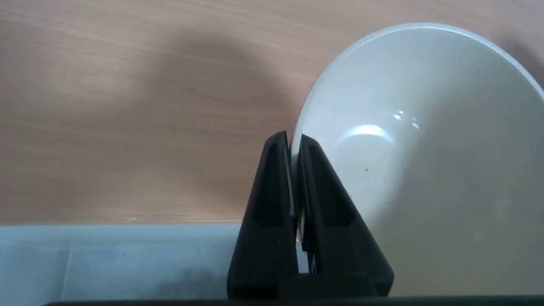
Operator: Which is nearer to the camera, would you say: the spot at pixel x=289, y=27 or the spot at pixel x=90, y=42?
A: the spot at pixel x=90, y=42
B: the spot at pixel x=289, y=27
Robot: A
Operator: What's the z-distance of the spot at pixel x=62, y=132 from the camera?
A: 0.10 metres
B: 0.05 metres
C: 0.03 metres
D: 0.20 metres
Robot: D
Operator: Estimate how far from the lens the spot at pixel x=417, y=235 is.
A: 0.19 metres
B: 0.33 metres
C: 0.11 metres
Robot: A
